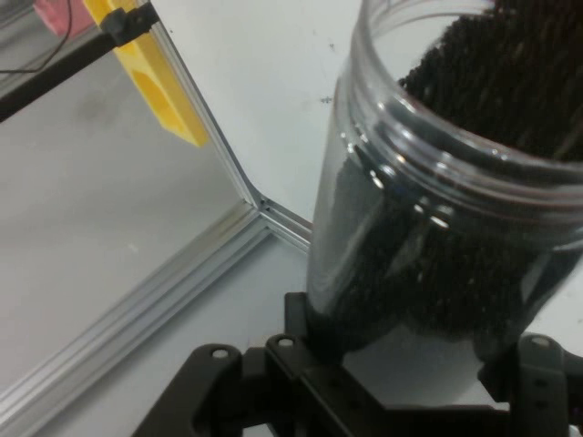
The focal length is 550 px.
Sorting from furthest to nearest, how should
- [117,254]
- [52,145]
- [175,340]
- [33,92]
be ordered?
1. [52,145]
2. [117,254]
3. [175,340]
4. [33,92]

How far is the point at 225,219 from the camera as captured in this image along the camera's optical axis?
3.167ft

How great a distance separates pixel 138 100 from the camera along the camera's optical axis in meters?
1.434

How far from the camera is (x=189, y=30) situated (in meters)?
0.564

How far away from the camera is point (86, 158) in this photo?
1.297 metres

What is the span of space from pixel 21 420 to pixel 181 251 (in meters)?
0.335

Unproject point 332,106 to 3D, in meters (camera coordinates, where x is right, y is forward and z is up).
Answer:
(0.032, 0.436, 0.089)

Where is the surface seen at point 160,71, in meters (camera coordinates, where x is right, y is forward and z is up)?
(-0.195, 0.827, 0.220)

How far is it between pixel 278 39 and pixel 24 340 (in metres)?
0.778

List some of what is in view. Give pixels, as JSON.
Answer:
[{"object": "jar", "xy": [437, 209]}]

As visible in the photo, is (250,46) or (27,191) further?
(27,191)

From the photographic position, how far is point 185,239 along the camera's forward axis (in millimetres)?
1059

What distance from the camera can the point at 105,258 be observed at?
1.061 m

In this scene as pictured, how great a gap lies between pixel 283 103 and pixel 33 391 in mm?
594

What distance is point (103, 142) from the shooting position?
133.2 cm

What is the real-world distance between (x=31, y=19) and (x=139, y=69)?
75.68 inches

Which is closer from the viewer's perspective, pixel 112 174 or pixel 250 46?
pixel 250 46

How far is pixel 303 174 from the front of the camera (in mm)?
576
